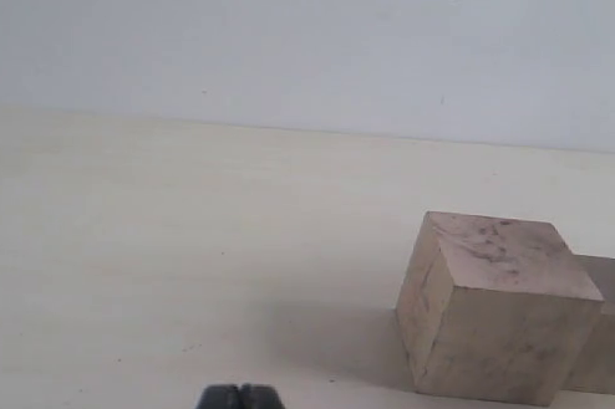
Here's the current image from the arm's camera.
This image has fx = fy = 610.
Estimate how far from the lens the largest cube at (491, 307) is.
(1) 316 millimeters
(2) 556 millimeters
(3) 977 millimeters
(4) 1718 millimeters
1

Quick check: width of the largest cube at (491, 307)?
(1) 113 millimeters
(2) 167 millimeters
1

